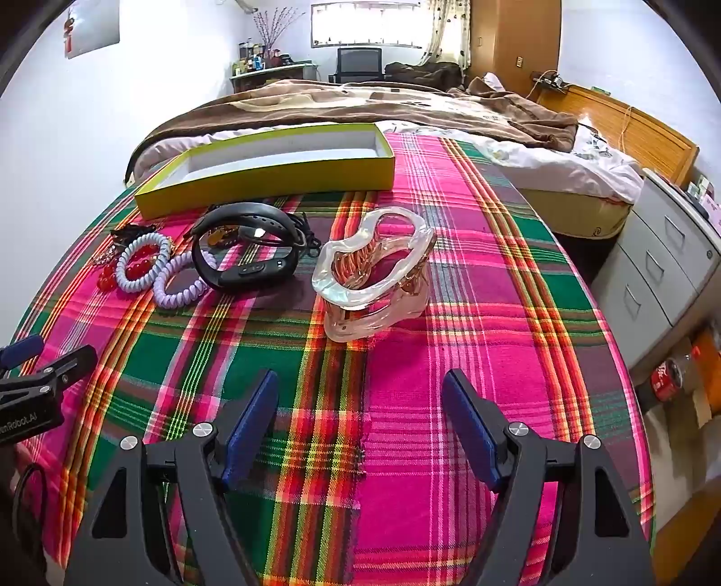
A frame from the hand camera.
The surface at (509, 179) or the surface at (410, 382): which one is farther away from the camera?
The surface at (509, 179).
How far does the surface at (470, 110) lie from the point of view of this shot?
106.4 cm.
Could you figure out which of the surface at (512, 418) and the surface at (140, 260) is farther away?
The surface at (140, 260).
